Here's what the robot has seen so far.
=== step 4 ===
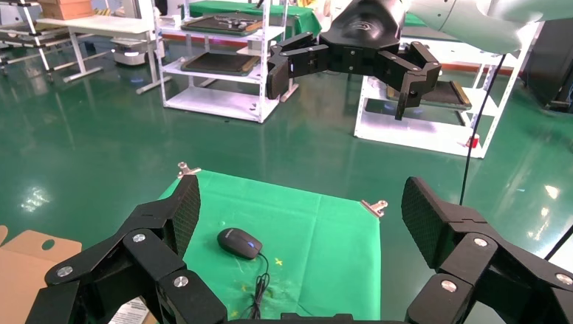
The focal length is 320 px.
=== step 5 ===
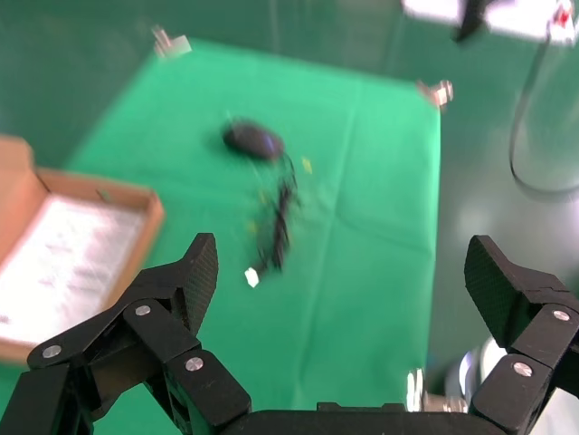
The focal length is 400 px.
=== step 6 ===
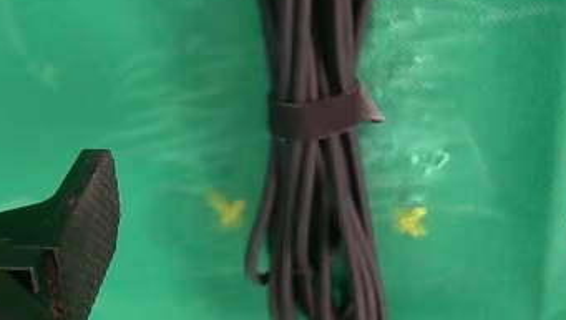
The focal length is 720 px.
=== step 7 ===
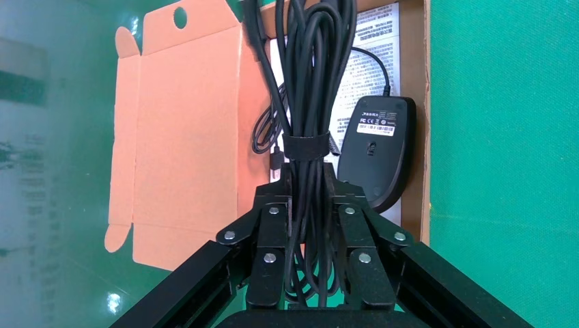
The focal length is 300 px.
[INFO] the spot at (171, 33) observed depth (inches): 13.9
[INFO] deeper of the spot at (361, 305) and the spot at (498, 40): spot at (498, 40)
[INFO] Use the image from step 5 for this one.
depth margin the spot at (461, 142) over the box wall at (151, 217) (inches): 5.8
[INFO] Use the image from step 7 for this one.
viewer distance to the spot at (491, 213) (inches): 8.6
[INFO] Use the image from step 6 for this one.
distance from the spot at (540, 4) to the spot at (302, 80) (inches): 2.9
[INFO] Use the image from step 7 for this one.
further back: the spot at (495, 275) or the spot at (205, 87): spot at (205, 87)
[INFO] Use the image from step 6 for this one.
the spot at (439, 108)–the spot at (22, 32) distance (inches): 5.4
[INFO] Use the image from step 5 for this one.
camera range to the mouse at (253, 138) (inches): 25.3
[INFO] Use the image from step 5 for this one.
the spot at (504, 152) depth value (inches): 27.0
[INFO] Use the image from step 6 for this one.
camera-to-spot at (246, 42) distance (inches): 8.9
